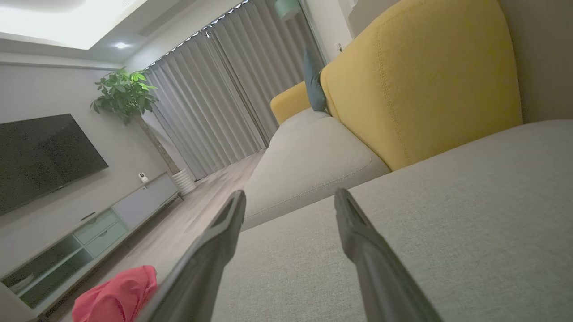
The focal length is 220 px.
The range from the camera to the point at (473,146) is 42.3 cm.
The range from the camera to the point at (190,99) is 371.1 cm.
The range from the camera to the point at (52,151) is 208.7 cm.
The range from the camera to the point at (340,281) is 26.8 cm.
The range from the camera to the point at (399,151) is 57.5 cm.
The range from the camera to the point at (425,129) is 51.7 cm.
